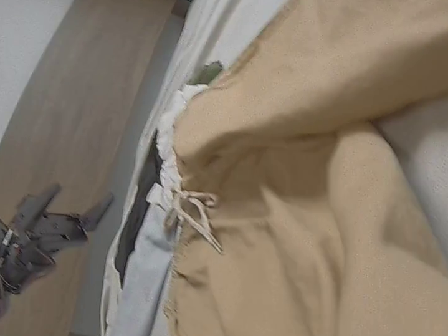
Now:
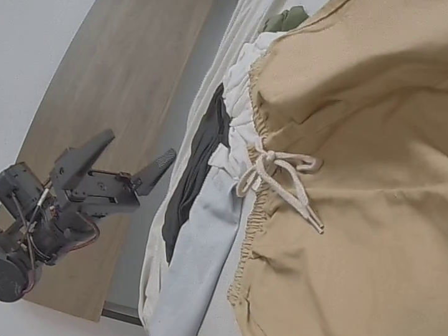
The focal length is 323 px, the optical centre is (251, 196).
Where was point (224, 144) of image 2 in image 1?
[158, 183]
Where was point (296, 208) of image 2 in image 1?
[204, 236]
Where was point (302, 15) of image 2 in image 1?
[218, 69]
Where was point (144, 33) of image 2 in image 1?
[93, 77]
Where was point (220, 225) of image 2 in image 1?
[158, 253]
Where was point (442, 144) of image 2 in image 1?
[279, 187]
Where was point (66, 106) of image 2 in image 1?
[23, 149]
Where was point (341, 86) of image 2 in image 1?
[215, 148]
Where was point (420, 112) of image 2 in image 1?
[269, 164]
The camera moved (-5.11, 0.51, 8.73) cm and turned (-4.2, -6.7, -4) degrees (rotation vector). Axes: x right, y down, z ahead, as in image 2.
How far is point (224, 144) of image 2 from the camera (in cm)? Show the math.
In image 1: (158, 183)
Lens distortion: small
With the camera's turn undone = (158, 183) rotated by (4.2, 6.7, 4) degrees = (199, 155)
Parallax in x = 199 − 224 = -25 px
Pixels from centre = 199 − 251 = -52 px
Depth = (focal length × move right − pixels from centre × move ahead) ÷ parallax = (323 × (-5.11) − (-52) × 8.73) ÷ (-25) = (-1650.53 − (-453.96)) ÷ (-25) = -1196.57 ÷ (-25) = 47.9 cm
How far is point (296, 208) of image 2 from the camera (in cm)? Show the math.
In image 1: (204, 236)
Lens distortion: small
With the camera's turn undone = (204, 236) rotated by (4.2, 6.7, 4) degrees = (240, 210)
Parallax in x = 240 − 296 = -56 px
Pixels from centre = 240 − 251 = -11 px
Depth = (focal length × move right − pixels from centre × move ahead) ÷ parallax = (323 × (-5.11) − (-11) × 8.73) ÷ (-56) = (-1650.53 − (-96.03)) ÷ (-56) = -1554.5 ÷ (-56) = 27.8 cm
